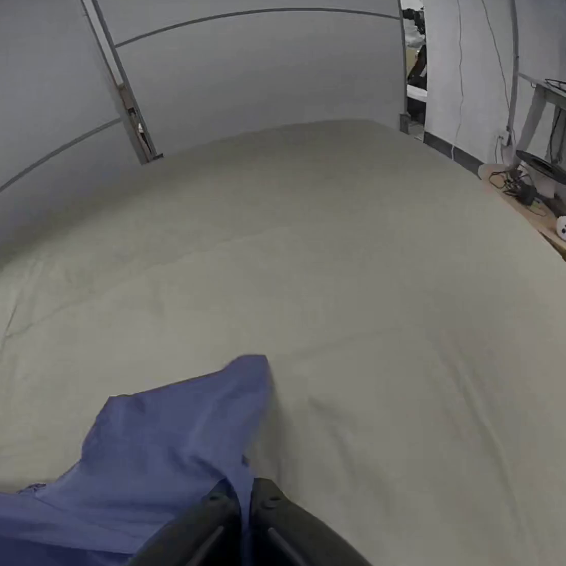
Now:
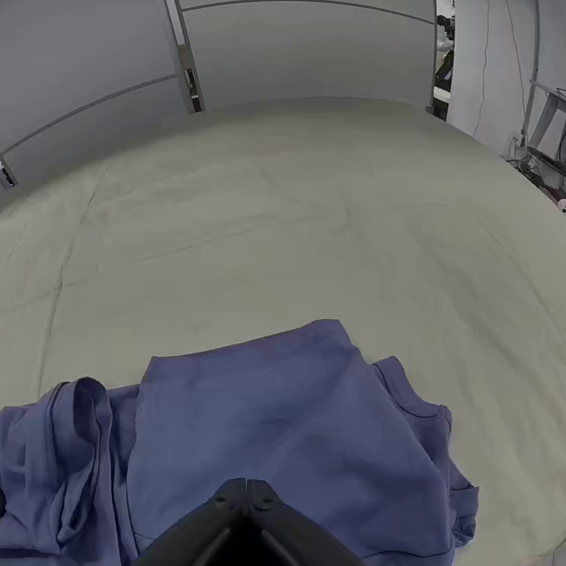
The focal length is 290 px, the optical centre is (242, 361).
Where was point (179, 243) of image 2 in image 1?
[65, 428]
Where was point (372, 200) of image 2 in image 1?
[281, 346]
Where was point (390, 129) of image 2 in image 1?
[342, 173]
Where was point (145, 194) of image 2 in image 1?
[48, 331]
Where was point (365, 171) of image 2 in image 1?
[287, 277]
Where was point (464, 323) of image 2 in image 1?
hidden
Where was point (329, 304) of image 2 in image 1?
hidden
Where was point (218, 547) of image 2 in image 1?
on the gripper
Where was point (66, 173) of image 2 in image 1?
[5, 264]
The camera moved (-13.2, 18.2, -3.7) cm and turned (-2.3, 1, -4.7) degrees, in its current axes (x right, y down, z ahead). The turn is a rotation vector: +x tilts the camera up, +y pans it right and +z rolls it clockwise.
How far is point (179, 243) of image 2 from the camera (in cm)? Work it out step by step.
Match in image 1: (65, 428)
Lens distortion: too large to triangulate
Depth ~ 31.3 cm
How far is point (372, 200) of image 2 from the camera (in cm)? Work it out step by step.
Match in image 1: (281, 346)
Lens distortion: too large to triangulate
Depth ~ 31.0 cm
